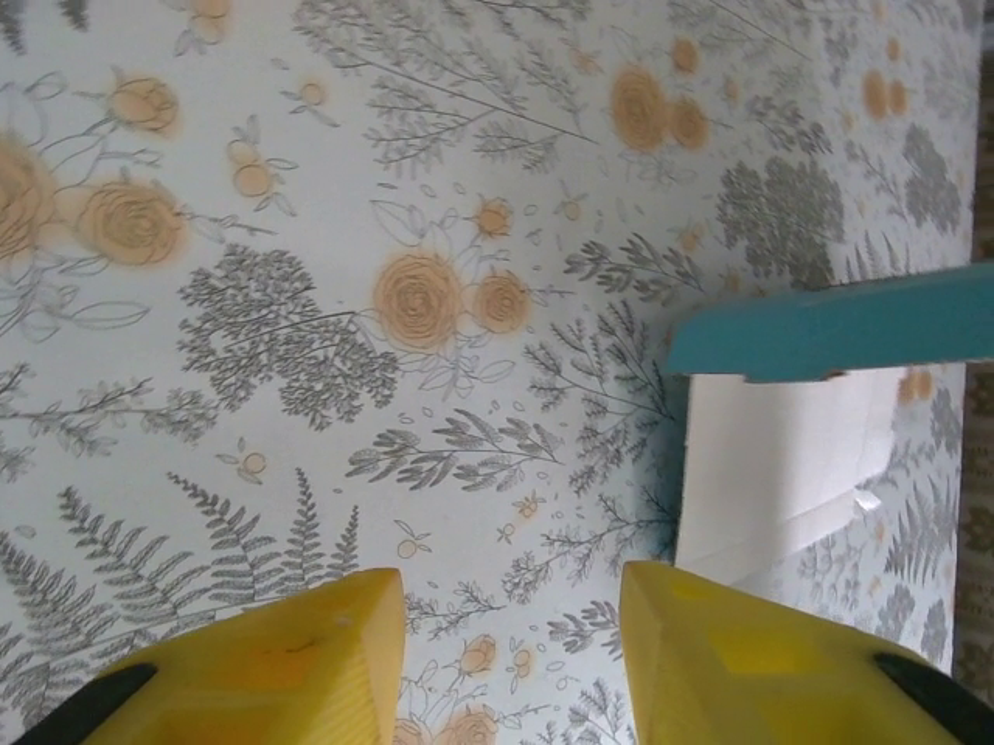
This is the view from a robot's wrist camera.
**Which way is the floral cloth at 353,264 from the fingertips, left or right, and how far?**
left 61 millimeters

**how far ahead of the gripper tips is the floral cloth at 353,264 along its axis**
165 millimeters

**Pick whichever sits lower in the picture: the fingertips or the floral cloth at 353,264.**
the fingertips

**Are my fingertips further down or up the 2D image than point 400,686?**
up

